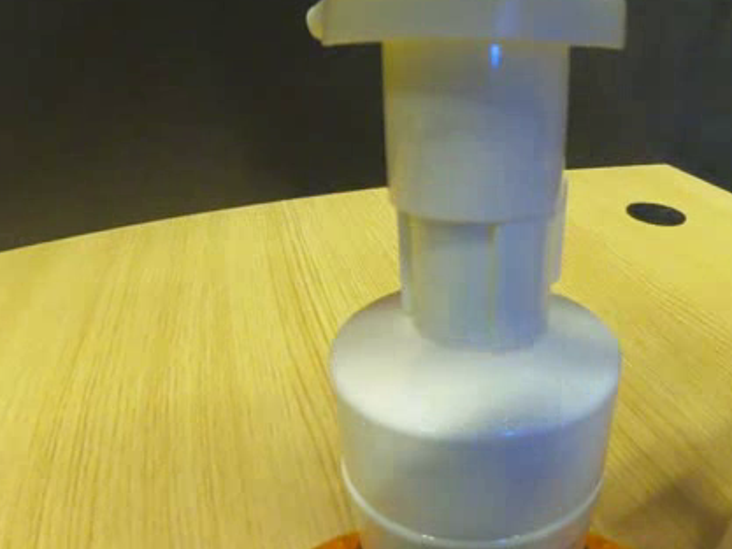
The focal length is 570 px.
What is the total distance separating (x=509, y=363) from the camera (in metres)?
0.076

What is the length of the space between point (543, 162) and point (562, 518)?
0.064m

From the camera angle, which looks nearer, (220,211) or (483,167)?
(483,167)

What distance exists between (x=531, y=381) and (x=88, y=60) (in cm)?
45.7

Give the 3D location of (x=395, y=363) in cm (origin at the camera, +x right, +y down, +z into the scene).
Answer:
(0.4, 1.5, 8.0)

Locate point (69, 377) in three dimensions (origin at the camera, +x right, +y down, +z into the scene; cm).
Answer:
(-17.5, 6.3, 29.0)

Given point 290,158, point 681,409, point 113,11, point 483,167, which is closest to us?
point 483,167

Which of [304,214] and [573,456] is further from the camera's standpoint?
[304,214]

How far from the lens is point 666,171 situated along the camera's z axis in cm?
56.1

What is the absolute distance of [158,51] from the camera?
389 mm

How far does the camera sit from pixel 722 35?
0.467m

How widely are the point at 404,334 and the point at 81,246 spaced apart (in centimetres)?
44.7

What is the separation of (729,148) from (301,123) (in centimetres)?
50.8

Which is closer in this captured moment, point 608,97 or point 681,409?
point 681,409

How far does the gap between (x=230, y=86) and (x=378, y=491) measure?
412 millimetres

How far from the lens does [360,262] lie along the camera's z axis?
390 mm

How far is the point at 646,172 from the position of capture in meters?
0.556

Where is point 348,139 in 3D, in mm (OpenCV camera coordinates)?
(-18, -133, 477)

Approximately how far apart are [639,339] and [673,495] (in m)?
0.128

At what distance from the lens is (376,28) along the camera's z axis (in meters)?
0.063

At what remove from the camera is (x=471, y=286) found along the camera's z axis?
0.244ft

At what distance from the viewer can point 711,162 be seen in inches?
22.83

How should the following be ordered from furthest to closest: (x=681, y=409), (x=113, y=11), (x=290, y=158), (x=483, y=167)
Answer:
1. (x=290, y=158)
2. (x=113, y=11)
3. (x=681, y=409)
4. (x=483, y=167)
